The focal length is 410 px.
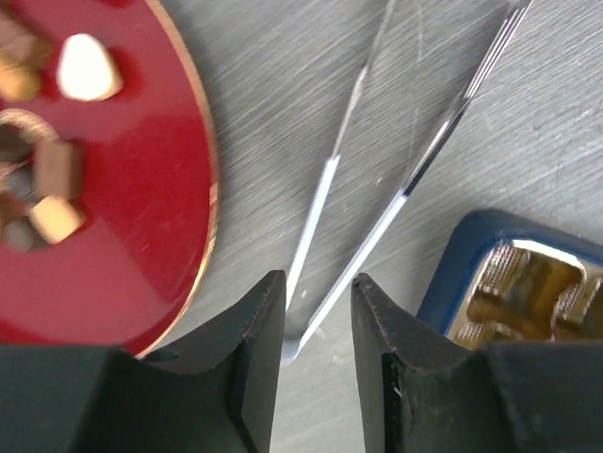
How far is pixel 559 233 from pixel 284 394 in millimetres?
202

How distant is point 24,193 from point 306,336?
202mm

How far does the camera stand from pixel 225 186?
0.850 feet

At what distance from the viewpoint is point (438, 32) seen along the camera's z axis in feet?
0.70

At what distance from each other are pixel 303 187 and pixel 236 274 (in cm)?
7.4

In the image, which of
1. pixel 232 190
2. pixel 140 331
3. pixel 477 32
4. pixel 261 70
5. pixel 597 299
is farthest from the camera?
pixel 140 331

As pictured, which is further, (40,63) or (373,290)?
(40,63)

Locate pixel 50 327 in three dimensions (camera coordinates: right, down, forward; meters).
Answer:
(-0.187, 0.076, 0.311)

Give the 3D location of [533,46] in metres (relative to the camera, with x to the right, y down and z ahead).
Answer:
(0.121, -0.094, 0.206)

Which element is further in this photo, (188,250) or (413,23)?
(188,250)

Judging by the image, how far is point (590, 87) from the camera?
204 mm

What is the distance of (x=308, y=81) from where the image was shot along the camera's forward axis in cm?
23.4

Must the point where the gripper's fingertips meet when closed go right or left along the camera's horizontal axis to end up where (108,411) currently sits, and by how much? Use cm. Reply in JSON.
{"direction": "left", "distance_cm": 2.2}

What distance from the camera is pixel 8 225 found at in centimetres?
27.5

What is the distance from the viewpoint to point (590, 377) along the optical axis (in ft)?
0.10

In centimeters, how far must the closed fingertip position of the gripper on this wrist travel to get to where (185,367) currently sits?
8.5

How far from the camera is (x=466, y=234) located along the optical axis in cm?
21.0

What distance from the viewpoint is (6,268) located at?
308 millimetres

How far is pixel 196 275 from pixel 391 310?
0.17 m

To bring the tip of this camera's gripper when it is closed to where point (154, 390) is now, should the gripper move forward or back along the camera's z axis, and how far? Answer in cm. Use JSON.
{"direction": "back", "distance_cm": 10.5}

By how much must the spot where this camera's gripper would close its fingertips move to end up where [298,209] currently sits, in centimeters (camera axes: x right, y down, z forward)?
(-0.7, -3.1, 10.4)

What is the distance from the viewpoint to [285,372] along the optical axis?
0.28 m

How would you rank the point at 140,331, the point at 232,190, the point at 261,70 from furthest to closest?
the point at 140,331
the point at 232,190
the point at 261,70

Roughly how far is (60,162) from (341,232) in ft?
0.58

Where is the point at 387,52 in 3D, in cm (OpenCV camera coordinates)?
(4.8, -9.5, 22.2)

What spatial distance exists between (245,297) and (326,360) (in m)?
0.17

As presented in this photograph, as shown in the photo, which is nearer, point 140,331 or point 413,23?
point 413,23
